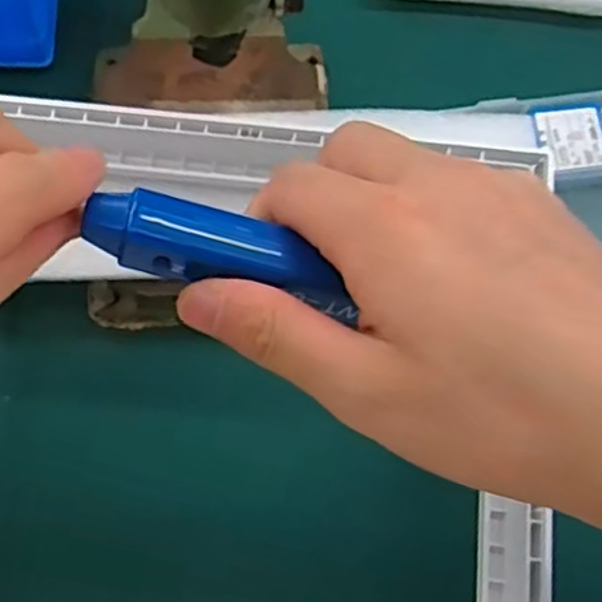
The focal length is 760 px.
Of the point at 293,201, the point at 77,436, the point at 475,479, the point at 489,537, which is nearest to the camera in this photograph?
the point at 475,479

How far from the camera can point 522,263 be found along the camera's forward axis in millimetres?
194

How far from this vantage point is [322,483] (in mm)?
369

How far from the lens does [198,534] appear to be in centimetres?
36.9

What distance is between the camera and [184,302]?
0.22m

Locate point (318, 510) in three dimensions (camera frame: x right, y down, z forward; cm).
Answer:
(0.8, 10.3, 36.6)

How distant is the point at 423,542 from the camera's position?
347 mm

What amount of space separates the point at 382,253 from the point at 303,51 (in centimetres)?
26.6

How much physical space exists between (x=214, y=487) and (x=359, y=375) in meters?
0.20

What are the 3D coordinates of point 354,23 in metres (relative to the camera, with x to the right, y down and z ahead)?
(0.027, -0.152, 0.456)

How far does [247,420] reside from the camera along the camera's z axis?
379 mm

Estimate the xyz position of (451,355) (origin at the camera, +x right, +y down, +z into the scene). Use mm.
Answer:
(35, 13, 185)

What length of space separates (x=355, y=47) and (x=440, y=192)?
270 mm

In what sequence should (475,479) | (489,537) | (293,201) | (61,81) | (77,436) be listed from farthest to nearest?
(61,81)
(77,436)
(489,537)
(293,201)
(475,479)

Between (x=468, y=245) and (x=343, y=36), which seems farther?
(x=343, y=36)

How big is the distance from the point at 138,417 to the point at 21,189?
219 millimetres

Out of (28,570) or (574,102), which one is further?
(574,102)

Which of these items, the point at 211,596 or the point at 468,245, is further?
the point at 211,596

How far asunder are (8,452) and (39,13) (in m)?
0.22

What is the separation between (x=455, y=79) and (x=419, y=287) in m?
0.29

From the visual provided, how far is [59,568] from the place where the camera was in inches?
13.89

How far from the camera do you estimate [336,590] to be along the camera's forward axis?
1.163ft

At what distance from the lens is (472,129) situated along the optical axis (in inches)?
15.37
